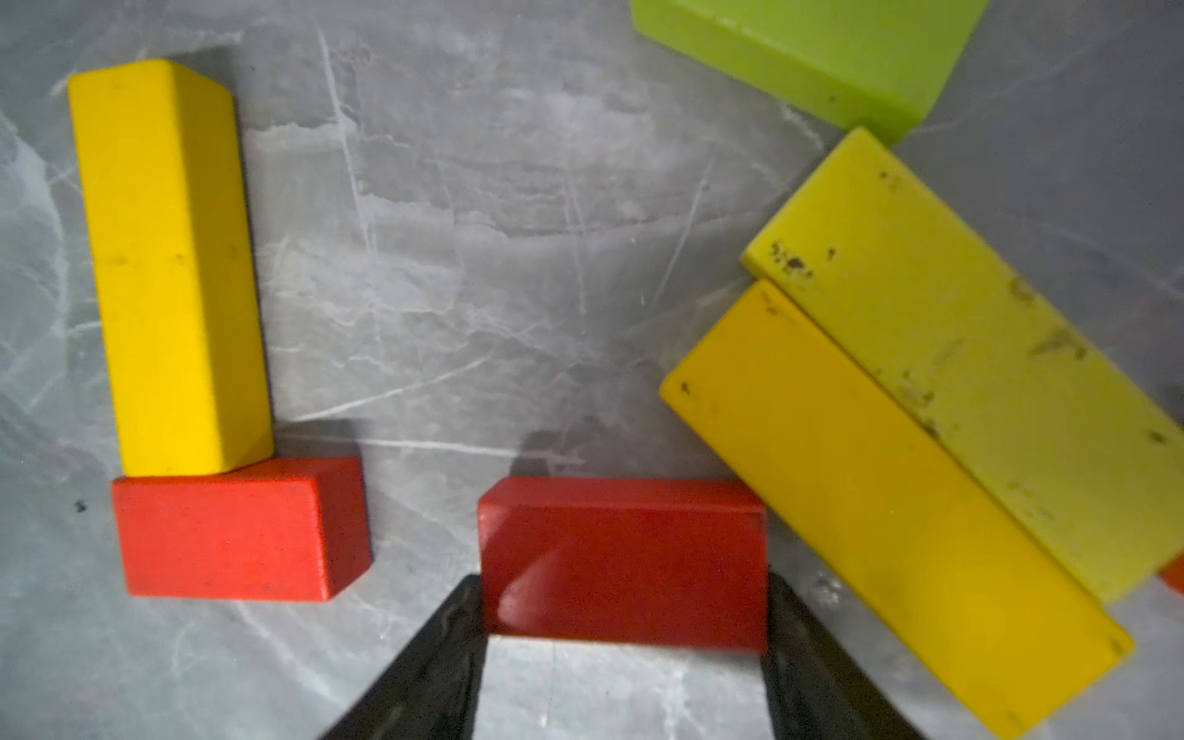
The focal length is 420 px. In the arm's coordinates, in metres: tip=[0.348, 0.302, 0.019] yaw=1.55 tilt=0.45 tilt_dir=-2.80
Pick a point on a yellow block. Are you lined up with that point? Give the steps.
Yellow block: at (154, 116)
Spot straight below the gripper: (606, 600)
Offset right in the image ≈ -0.102 m
Offset up in the image ≈ 0.102 m
Image right, in the arm's axes = (cos(yaw), sin(yaw)) = (cos(1.55), sin(1.55)) = (0.021, 1.000)
Image up, in the arm's axes = (-sin(yaw), cos(yaw)) = (-1.000, 0.021)
Move = offset right * image right + offset up * image up = -0.102 * (0.021, 1.000) + 0.102 * (-1.000, 0.021) = (-0.104, -0.100) m
Goal = tip + move = (0.348, 0.302) + (-0.104, -0.100) = (0.244, 0.202) m
Distance to move = sqrt((-0.104)^2 + (-0.100)^2) = 0.144 m
Lined up (within 0.02 m)? 0.144 >= 0.02, so no
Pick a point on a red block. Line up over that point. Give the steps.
Red block: at (610, 561)
Spot straight below the gripper: (606, 600)
Offset right in the image ≈ 0.003 m
Offset up in the image ≈ 0.016 m
Image right, in the arm's axes = (cos(yaw), sin(yaw)) = (cos(1.55), sin(1.55)) = (0.021, 1.000)
Image up, in the arm's axes = (-sin(yaw), cos(yaw)) = (-1.000, 0.021)
Move = offset right * image right + offset up * image up = 0.003 * (0.021, 1.000) + 0.016 * (-1.000, 0.021) = (-0.016, 0.003) m
Goal = tip + move = (0.348, 0.302) + (-0.016, 0.003) = (0.332, 0.305) m
Distance to move = sqrt((-0.016)^2 + 0.003^2) = 0.016 m
Lined up already (within 0.02 m)? 0.016 < 0.02, so yes
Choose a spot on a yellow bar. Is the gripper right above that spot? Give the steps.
Yellow bar: at (980, 358)
Spot straight below the gripper: (606, 600)
Offset right in the image ≈ 0.069 m
Offset up in the image ≈ 0.053 m
Image right, in the arm's axes = (cos(yaw), sin(yaw)) = (cos(1.55), sin(1.55)) = (0.021, 1.000)
Image up, in the arm's axes = (-sin(yaw), cos(yaw)) = (-1.000, 0.021)
Move = offset right * image right + offset up * image up = 0.069 * (0.021, 1.000) + 0.053 * (-1.000, 0.021) = (-0.052, 0.070) m
Goal = tip + move = (0.348, 0.302) + (-0.052, 0.070) = (0.296, 0.372) m
Distance to move = sqrt((-0.052)^2 + 0.070^2) = 0.087 m
Lined up (within 0.02 m)? 0.087 >= 0.02, so no
